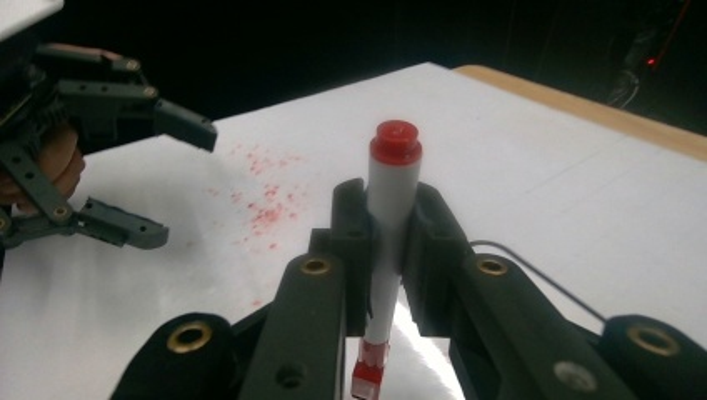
Answer this for the image: the surface at (481, 172) closer to the camera than the red-capped marker at pixel (389, 207)?
No
depth of the surface at (561, 114)
Around 378 millimeters
Find the distance between the surface at (564, 122) and the camera.
Around 364 millimeters
